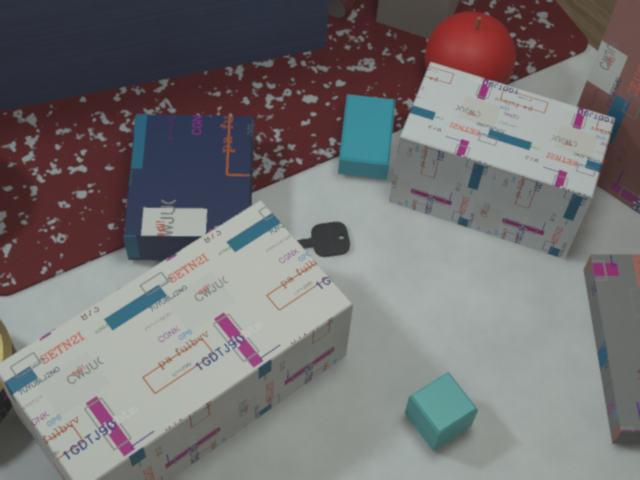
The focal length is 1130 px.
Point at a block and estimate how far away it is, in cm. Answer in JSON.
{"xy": [366, 137], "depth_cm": 72.0}
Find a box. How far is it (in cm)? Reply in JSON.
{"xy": [499, 159], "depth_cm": 65.4}
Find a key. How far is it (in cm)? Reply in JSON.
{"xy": [328, 239], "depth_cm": 70.2}
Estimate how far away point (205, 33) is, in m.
0.734
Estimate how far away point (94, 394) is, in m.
0.575
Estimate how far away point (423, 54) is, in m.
0.782
